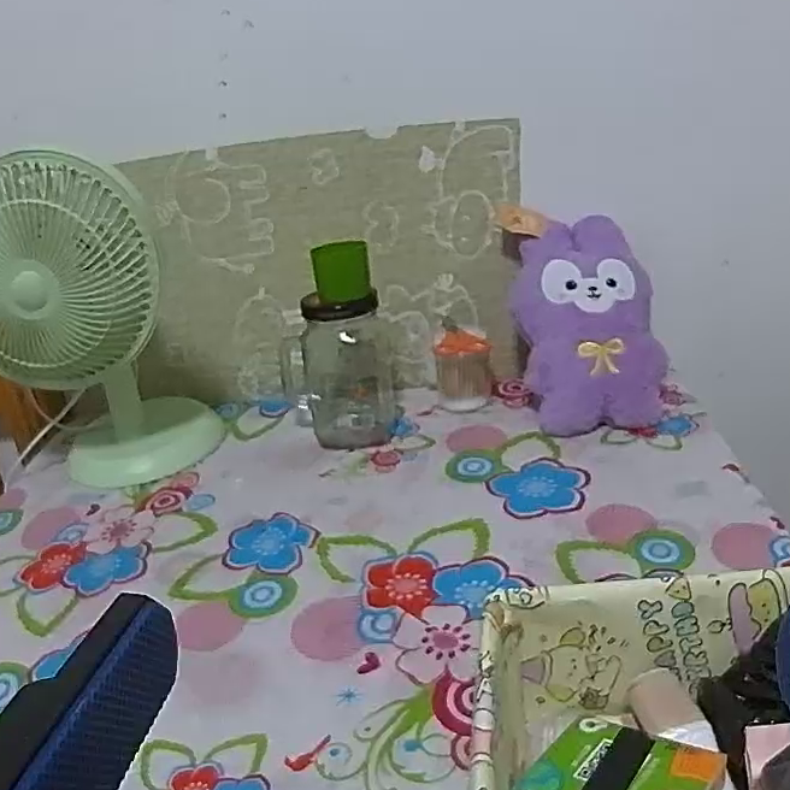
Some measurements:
Is the breadth of the purple plush rabbit smaller than 60 millimeters? Yes or no?

no

Need the closer of the purple plush rabbit and the green fan to the camera.

the green fan

How far is the pale yellow fabric box from me, looking through this camera, in millimetres?

approx. 339 millimeters

